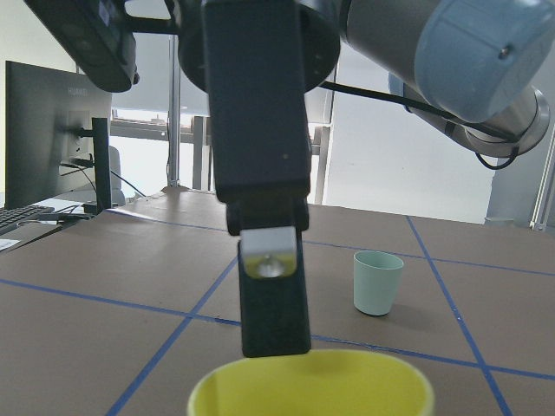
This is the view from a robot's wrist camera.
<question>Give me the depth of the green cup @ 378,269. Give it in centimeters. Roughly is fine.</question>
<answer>~60 centimeters</answer>
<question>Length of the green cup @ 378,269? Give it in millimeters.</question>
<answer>~101 millimeters</answer>
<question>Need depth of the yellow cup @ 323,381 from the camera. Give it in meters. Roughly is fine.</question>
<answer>~0.16 meters</answer>
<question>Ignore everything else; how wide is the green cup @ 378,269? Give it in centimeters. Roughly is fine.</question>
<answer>~7 centimeters</answer>
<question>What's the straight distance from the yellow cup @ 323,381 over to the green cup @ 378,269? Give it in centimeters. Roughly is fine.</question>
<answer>~46 centimeters</answer>
